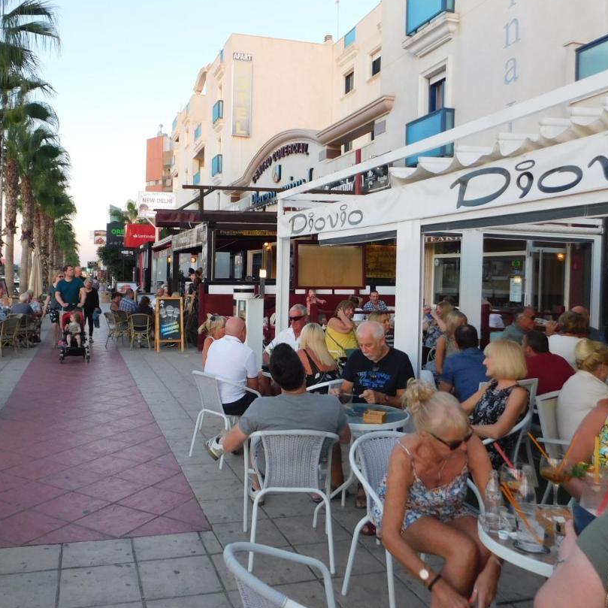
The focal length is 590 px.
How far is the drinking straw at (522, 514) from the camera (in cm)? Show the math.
Edges: (501, 483), (542, 544)
Actual size: about 28.6 cm
Size in the image = sqrt((542 - 501)^2 + (544 - 483)^2) = 73 px
Distance from the camera = focal length * actual size / size in the image = 590 * 28.6 / 73 = 231.2 cm
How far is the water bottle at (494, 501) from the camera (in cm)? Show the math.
Edges: (494, 470), (493, 531)
Actual size: about 23.9 cm
Size in the image = sqrt((494 - 493)^2 + (531 - 470)^2) = 61 px
Distance from the camera = focal length * actual size / size in the image = 590 * 23.9 / 61 = 231.2 cm
